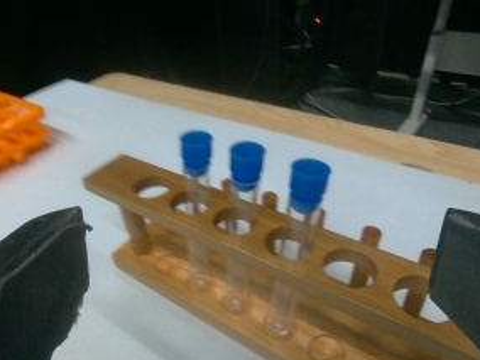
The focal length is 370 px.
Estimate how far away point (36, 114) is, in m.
0.413
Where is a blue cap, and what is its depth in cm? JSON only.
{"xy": [247, 151], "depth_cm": 16.5}
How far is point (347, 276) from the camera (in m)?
0.256
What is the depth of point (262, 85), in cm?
163.8
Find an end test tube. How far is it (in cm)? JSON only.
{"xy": [310, 169], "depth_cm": 14.9}
